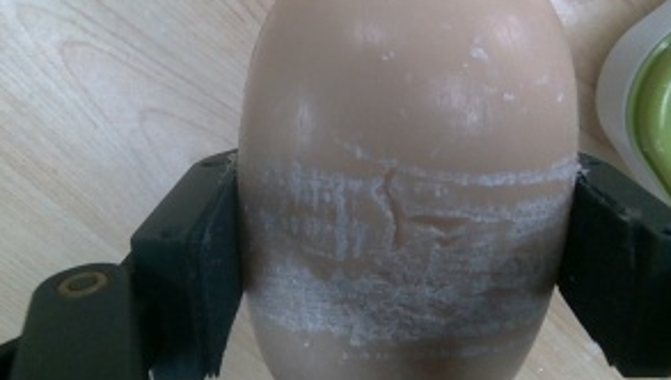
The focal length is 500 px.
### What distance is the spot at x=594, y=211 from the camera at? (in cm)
Approx. 7.8 centimetres

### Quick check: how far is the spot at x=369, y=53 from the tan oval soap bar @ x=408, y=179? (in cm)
Approx. 1.8 centimetres

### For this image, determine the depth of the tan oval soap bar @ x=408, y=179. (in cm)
Approx. 6.9 centimetres

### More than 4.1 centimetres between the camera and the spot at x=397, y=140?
Yes

